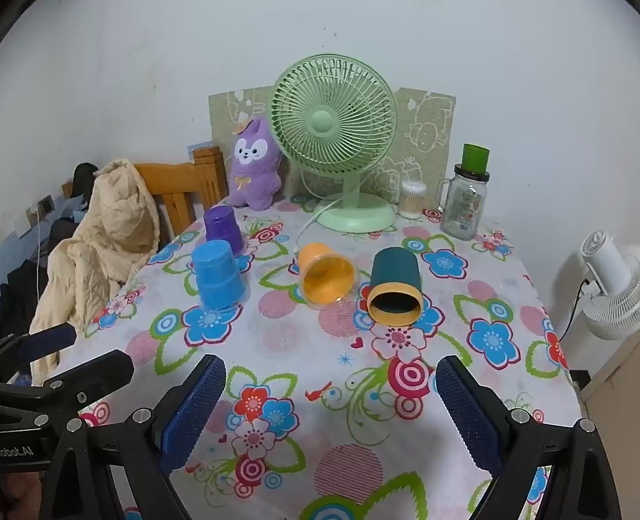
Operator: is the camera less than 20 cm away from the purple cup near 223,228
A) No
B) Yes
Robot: A
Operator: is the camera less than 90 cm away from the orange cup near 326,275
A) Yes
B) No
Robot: A
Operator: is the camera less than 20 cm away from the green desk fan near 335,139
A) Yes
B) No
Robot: B
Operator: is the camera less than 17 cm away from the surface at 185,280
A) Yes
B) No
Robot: B
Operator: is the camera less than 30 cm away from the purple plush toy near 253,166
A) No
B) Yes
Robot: A
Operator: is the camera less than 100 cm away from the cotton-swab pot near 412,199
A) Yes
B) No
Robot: A
